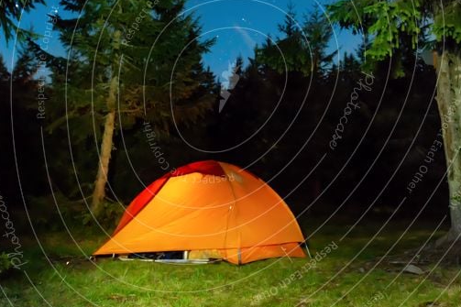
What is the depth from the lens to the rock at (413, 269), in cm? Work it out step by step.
Edges: (403, 268), (424, 272)
Real span across the view ≈ 20.0 cm
Apparent span = √((424 - 403)² + (272 - 268)²) = 21 px
Focal length ≈ 580 px
Depth = focal length · real span / apparent span = 580 · 20.0 / 21 = 552.4 cm
